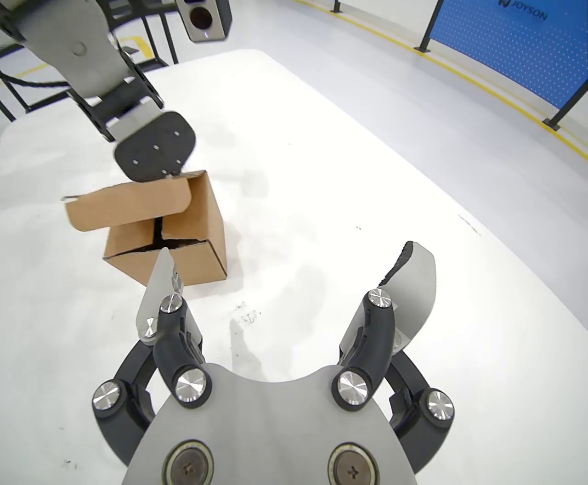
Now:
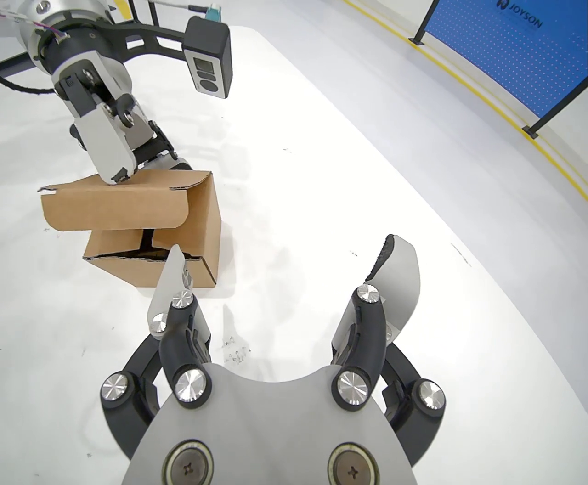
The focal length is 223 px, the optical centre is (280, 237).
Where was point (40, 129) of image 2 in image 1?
[73, 150]
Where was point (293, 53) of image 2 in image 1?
[302, 74]
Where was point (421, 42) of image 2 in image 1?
[428, 49]
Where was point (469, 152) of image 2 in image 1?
[488, 150]
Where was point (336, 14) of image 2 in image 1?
[340, 34]
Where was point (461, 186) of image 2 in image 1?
[484, 185]
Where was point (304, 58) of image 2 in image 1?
[312, 78]
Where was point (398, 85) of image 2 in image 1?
[406, 93]
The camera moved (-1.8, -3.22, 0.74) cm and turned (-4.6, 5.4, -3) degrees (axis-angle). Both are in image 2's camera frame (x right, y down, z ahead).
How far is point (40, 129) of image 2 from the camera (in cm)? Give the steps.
In image 1: (73, 150)
Lens distortion: too large to triangulate
Depth ≈ 30.0 cm
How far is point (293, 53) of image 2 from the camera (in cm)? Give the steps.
In image 1: (302, 74)
Lens distortion: too large to triangulate
Depth ≈ 177.5 cm
